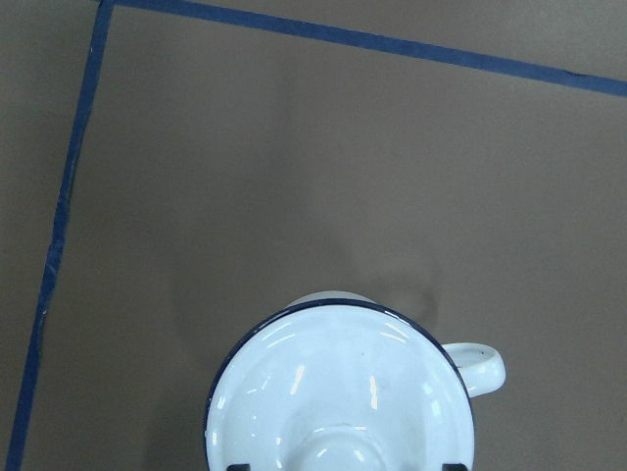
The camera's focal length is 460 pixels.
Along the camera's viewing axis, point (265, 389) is 0.176 m out.
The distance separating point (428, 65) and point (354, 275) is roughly 0.140 m.
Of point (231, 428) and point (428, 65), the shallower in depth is point (231, 428).
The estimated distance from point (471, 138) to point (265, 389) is 0.201 m.
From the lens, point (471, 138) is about 0.286 m away.
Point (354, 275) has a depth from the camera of 0.287 m.
